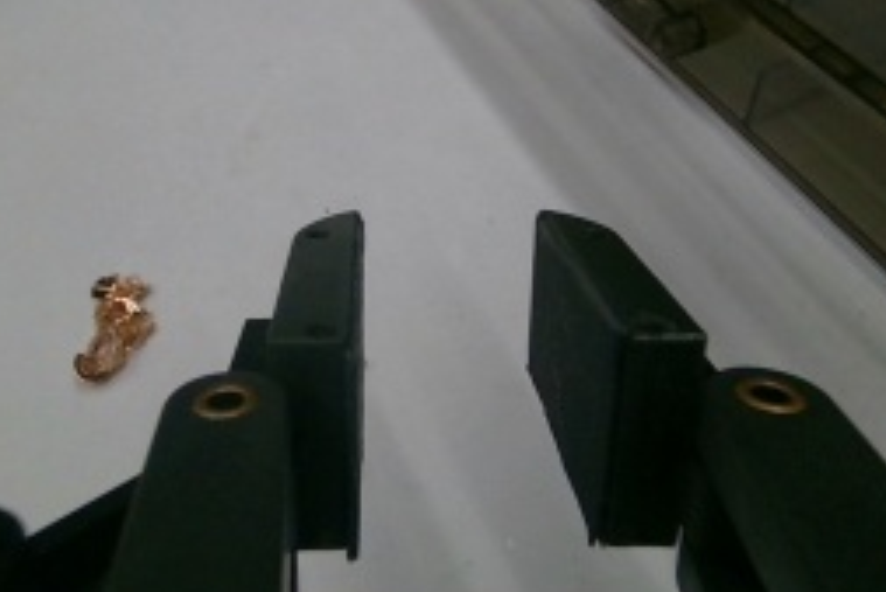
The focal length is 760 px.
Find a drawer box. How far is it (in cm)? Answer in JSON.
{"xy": [870, 64], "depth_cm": 14.5}
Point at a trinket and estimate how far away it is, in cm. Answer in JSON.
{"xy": [113, 327], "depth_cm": 18.3}
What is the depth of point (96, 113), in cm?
23.5
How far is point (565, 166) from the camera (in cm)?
19.3
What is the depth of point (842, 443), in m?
0.061
